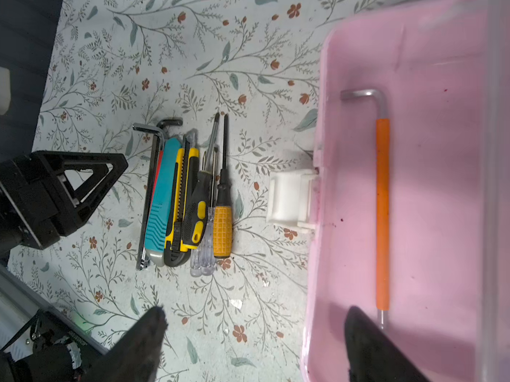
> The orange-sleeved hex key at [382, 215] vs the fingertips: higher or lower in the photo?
higher
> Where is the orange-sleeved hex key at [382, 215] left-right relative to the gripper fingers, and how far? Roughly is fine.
12 centimetres to the right
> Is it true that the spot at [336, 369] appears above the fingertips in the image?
no
